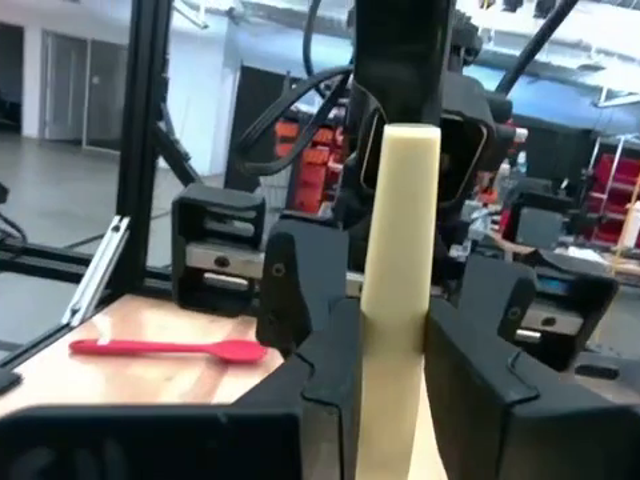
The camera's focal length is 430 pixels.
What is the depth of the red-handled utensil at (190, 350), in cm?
43.7
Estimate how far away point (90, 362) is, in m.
0.427
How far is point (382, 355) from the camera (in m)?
0.098
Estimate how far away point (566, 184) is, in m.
4.506
